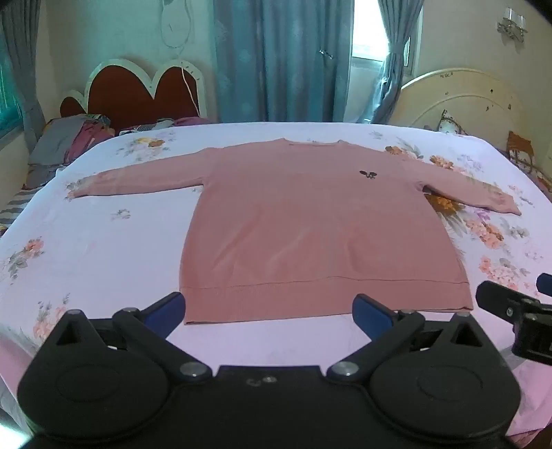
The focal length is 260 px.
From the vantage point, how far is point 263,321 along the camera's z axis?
30.9 cm

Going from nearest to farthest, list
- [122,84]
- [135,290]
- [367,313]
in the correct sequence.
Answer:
[367,313] → [135,290] → [122,84]

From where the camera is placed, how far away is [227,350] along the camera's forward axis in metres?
0.28

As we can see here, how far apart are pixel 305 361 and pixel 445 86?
1.99 metres

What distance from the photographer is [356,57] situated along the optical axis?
4.407ft

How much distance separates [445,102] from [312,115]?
1.03m

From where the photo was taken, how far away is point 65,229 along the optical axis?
17.44 inches

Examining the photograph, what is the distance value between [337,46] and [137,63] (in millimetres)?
1369

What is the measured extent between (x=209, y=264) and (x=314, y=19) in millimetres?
1564

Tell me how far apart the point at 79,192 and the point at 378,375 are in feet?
2.44

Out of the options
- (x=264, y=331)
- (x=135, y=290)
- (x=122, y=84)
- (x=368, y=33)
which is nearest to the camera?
(x=264, y=331)

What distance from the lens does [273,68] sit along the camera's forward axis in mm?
1375

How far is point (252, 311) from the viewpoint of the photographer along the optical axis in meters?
0.32

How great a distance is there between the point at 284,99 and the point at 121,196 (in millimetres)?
1342

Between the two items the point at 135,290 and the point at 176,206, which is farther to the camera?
the point at 176,206

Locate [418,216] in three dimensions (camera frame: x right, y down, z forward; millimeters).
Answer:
(303, -35, 460)

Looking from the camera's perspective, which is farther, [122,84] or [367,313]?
[122,84]

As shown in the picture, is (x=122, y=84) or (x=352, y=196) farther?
(x=122, y=84)

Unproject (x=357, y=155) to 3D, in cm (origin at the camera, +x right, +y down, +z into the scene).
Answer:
(24.4, -21.4, 66.0)

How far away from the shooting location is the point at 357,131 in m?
0.80

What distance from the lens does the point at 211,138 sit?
775mm

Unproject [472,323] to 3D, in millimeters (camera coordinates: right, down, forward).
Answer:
(85, 38, 78)

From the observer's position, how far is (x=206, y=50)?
1362 millimetres
